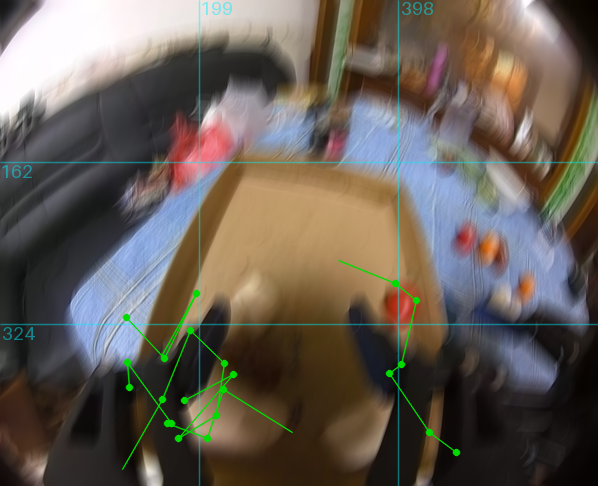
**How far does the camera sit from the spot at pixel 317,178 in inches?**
It's about 10.6 in away.

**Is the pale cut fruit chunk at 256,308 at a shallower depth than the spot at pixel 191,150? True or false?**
true

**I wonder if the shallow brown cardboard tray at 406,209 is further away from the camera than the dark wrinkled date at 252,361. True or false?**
true

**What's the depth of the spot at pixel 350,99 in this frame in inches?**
Somewhere near 43.5 in.

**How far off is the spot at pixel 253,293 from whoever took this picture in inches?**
Roughly 5.8 in.

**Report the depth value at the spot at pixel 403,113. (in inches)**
Around 21.2 in.

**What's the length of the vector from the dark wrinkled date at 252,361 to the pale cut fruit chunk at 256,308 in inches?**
About 1.3 in apart.

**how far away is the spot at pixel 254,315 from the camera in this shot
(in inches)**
About 5.5 in.

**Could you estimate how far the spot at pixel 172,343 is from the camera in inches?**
The camera is 5.5 in from the spot at pixel 172,343.

